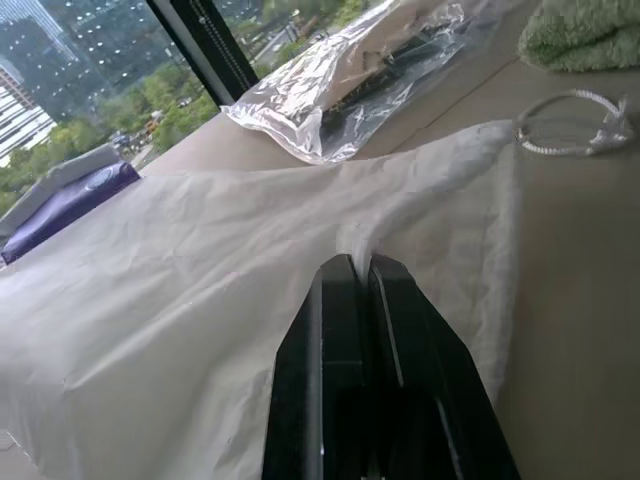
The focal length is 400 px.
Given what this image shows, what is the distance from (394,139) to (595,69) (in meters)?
0.127

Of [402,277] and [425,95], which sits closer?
[402,277]

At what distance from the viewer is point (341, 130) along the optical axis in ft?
1.122

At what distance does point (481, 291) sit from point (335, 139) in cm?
25.3

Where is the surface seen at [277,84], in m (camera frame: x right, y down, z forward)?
(-0.051, -0.187, 0.465)

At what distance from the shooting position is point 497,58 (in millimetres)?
299

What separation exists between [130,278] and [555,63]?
292mm

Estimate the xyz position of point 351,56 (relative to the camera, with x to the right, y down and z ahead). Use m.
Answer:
(0.029, -0.176, 0.372)

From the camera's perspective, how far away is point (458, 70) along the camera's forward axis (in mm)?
319

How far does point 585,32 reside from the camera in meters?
0.214

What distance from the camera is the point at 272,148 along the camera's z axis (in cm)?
41.3

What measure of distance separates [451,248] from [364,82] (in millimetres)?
294

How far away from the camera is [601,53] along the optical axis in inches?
8.55

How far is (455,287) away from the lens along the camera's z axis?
0.110 metres

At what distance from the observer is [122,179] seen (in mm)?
390

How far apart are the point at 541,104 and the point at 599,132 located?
5.2cm

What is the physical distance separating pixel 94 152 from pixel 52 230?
0.343 ft

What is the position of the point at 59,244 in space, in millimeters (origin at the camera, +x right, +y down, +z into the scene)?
(-231, 1, 346)

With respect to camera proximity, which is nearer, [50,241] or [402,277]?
[402,277]

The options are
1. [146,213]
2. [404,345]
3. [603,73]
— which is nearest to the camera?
[404,345]

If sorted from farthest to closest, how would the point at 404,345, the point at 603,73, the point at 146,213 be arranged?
the point at 146,213, the point at 603,73, the point at 404,345

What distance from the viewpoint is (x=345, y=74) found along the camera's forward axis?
371 mm

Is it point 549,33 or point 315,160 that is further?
point 315,160
